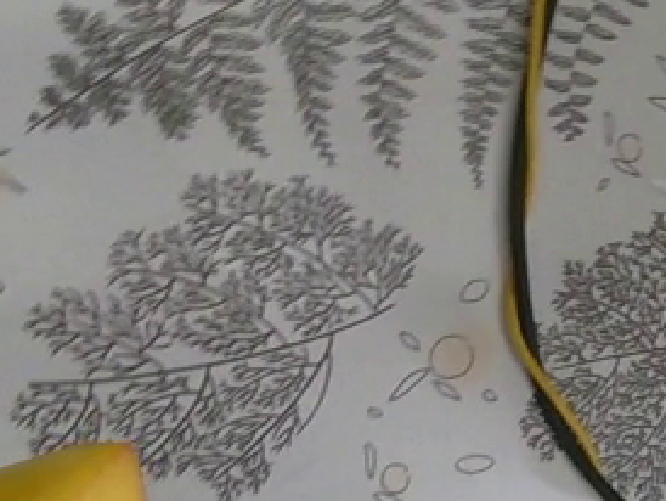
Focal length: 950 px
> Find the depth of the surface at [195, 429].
181 millimeters
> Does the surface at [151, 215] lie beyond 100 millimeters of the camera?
yes
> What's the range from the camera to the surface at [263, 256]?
180 millimeters
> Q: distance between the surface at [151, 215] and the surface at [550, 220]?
79 millimeters
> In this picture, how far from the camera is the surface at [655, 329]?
201 millimeters
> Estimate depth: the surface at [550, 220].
192 millimeters
